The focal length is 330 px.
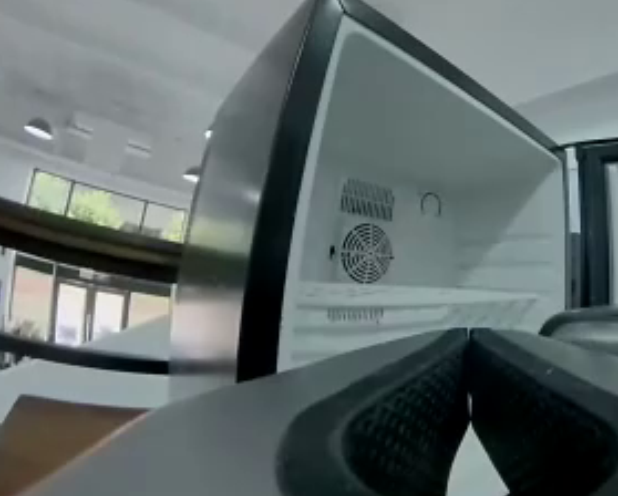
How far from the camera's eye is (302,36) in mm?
224

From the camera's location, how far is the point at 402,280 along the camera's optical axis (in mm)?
536

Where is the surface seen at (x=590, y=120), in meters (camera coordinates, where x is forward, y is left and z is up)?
(2.546, -2.948, 1.325)

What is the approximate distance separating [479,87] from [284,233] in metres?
0.28

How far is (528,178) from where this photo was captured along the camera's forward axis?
453 mm

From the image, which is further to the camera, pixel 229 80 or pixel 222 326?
pixel 229 80

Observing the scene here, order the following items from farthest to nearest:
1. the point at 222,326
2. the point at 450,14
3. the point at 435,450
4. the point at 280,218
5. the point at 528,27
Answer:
the point at 450,14 > the point at 528,27 > the point at 222,326 > the point at 280,218 > the point at 435,450

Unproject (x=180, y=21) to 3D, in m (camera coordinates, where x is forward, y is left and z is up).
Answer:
(4.183, 1.977, 2.838)

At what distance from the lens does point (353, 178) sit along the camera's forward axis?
50.5 cm

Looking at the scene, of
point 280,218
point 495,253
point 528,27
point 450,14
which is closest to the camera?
point 280,218

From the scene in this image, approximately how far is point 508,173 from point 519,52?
2555 mm

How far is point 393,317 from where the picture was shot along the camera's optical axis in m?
0.52

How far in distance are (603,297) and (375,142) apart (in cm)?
40.4

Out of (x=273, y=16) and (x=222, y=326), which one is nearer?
(x=222, y=326)

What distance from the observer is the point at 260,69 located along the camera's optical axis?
33.6 centimetres

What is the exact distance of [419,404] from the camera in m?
0.08

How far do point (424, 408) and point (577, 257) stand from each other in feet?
1.59

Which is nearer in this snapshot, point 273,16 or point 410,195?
point 410,195

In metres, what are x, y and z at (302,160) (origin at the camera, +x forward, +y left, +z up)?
(0.222, 0.006, 0.056)

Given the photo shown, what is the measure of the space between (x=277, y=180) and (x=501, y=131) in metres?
0.30

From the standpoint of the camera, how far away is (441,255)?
0.57 m

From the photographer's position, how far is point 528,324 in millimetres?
447

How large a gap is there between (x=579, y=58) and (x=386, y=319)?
2455 mm
